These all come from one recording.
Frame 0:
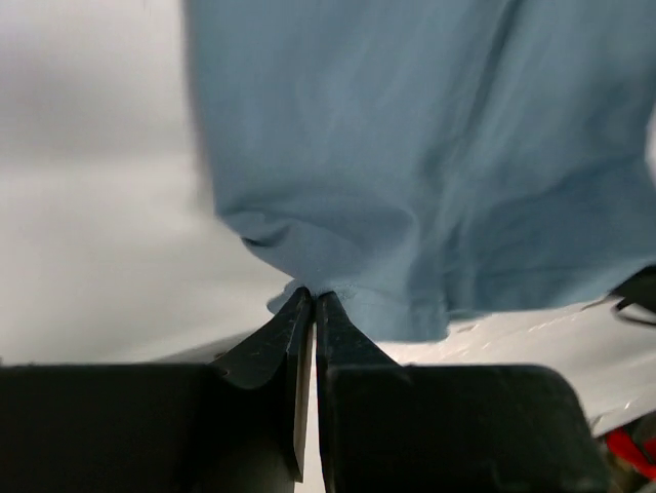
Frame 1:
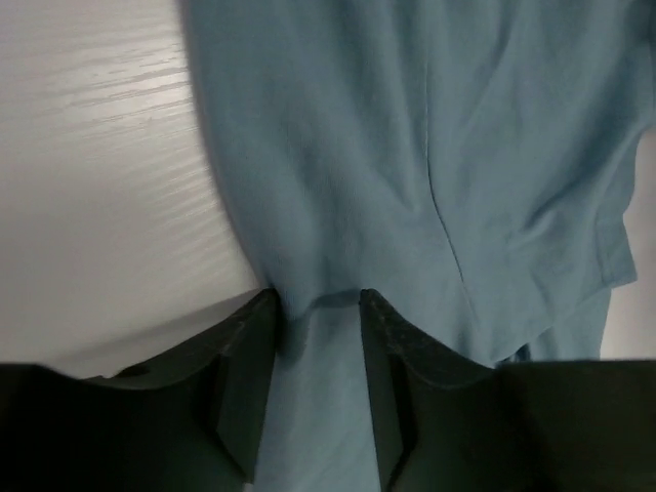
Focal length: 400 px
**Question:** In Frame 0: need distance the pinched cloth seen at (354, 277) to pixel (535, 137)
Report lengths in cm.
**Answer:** 13.8 cm

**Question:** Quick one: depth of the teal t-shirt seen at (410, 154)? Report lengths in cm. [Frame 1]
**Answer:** 15.7 cm

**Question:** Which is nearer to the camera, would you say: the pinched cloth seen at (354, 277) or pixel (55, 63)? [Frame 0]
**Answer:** Pixel (55, 63)

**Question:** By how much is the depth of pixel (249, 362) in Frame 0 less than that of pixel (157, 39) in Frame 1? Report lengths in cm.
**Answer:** 3.0 cm

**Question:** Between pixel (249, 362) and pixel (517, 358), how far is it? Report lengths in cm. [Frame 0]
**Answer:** 43.3 cm

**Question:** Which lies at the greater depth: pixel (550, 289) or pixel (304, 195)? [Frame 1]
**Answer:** Pixel (550, 289)

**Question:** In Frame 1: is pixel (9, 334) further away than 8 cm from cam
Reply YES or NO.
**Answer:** YES

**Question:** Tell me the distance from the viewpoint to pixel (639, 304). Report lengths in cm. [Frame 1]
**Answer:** 31.0 cm

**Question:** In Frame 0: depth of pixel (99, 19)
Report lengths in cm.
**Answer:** 13.5 cm

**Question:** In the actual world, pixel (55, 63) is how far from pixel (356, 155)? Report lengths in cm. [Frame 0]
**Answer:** 12.7 cm

